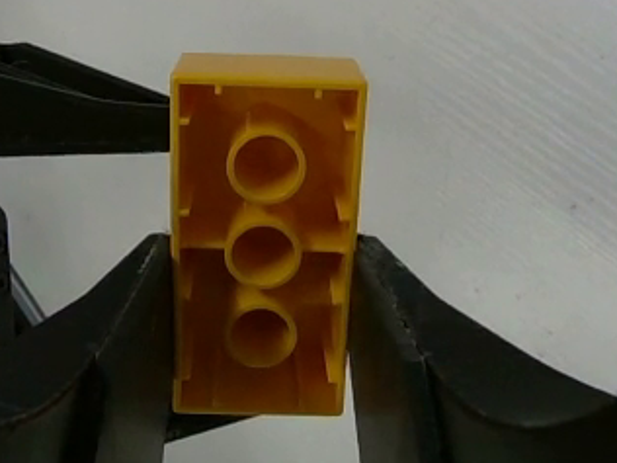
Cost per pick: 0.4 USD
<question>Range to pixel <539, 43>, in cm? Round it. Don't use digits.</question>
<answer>Thirty-two centimetres</answer>
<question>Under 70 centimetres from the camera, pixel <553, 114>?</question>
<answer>Yep</answer>
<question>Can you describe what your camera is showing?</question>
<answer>A yellow-orange toy brick is held between black gripper fingers, with its hollow underside facing the camera, above a plain pale grey surface.</answer>
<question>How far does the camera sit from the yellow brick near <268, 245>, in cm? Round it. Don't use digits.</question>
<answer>Fourteen centimetres</answer>
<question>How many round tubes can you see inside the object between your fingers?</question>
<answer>Three</answer>
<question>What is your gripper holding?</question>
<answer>A yellow-orange toy brick</answer>
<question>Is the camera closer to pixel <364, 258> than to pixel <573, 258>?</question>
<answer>Yep</answer>
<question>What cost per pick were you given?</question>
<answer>The cost per pick is 0.4 USD.</answer>
